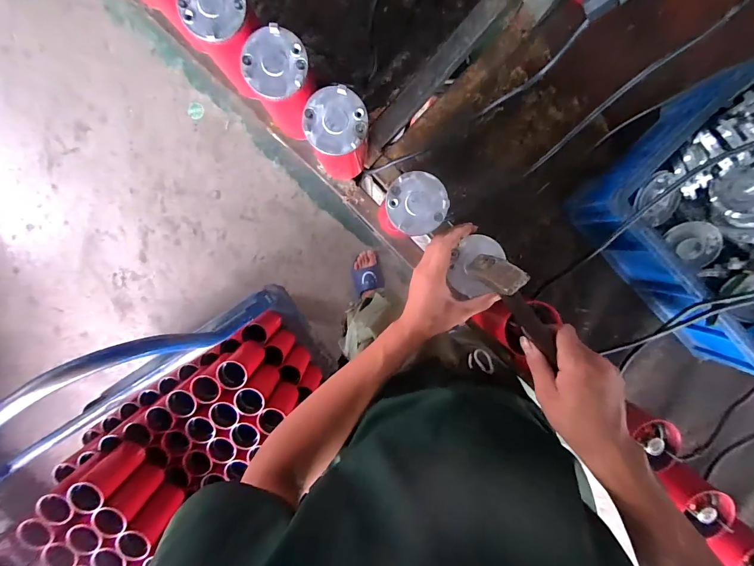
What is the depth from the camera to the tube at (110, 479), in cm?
83.4
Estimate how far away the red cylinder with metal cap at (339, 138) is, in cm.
48.2
